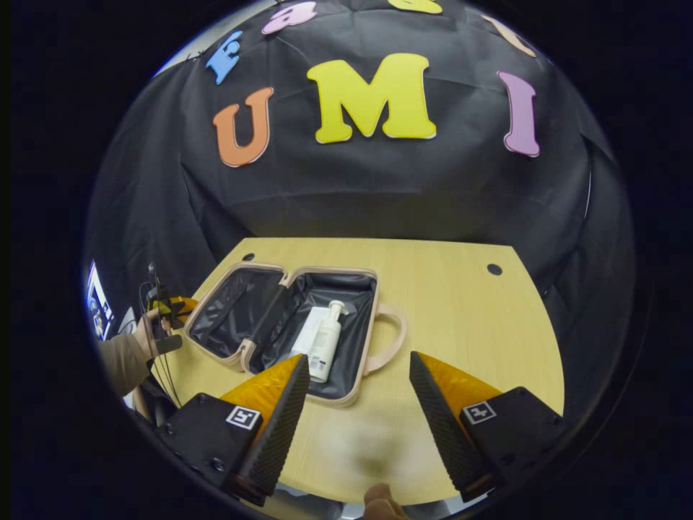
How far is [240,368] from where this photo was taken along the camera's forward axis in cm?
40.8

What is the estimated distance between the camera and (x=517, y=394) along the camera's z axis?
0.213 feet

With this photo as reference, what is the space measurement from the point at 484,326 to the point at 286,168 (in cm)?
75.4

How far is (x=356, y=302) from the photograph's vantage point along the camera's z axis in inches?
20.59

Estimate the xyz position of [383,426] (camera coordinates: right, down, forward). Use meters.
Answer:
(0.063, 0.323, 0.309)

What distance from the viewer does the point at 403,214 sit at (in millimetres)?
743

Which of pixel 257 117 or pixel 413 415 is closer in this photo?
pixel 413 415

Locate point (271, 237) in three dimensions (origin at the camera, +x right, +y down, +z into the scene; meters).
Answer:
(-0.282, -0.100, 0.868)

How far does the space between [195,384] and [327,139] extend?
2.692 feet

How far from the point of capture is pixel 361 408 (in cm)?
34.7

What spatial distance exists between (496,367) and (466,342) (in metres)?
0.094

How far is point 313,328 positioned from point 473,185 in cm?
63.9

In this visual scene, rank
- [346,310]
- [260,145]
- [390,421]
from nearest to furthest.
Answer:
[390,421], [346,310], [260,145]

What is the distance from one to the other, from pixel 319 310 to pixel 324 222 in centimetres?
40.1

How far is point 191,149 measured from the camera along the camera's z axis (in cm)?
69.4

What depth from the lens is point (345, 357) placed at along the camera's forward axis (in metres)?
0.407

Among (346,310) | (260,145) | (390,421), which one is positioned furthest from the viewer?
(260,145)

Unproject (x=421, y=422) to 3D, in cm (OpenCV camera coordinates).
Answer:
(13.0, 31.7, 30.3)

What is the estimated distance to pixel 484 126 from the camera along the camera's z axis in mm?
488

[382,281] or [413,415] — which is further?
[382,281]

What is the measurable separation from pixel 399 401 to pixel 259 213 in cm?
79.1

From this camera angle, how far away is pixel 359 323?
1.523ft
